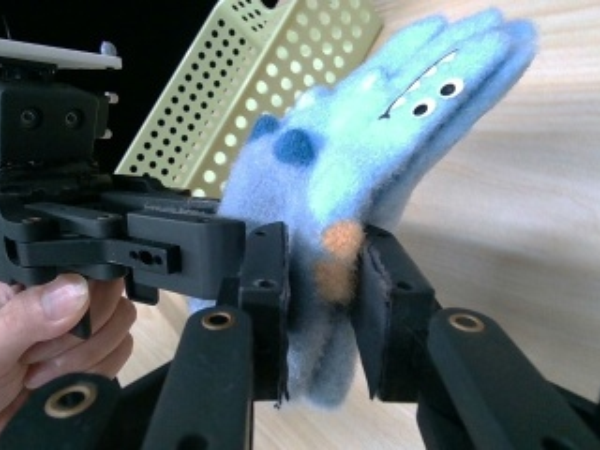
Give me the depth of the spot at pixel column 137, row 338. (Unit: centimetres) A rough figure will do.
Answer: 42 centimetres.
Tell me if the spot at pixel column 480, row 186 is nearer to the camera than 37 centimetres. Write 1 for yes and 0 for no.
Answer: 1
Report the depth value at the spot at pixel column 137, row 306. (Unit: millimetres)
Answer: 450 millimetres.
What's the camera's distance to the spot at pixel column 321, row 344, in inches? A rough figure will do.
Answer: 4 inches.
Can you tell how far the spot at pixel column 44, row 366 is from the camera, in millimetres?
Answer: 171 millimetres.
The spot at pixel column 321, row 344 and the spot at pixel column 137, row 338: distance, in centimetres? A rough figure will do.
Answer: 38 centimetres.
